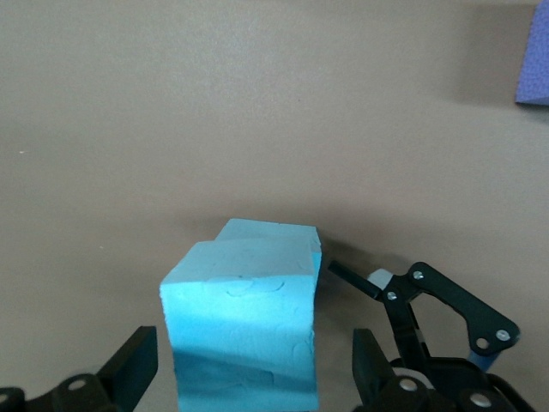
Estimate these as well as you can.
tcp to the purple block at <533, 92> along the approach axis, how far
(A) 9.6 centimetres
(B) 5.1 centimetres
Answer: (B) 5.1 centimetres
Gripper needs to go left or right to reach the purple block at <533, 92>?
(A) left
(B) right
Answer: (B) right
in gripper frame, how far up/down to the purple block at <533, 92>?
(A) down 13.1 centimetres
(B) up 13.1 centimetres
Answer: (B) up 13.1 centimetres
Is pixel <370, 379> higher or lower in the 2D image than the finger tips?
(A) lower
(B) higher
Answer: (A) lower
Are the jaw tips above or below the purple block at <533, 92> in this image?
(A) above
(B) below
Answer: (B) below
